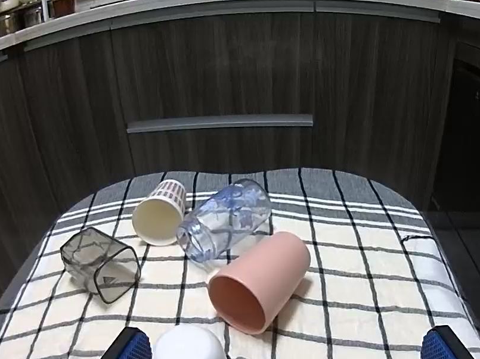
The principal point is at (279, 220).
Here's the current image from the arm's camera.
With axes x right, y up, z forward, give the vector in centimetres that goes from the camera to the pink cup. (-3.1, -5.0, 33.6)
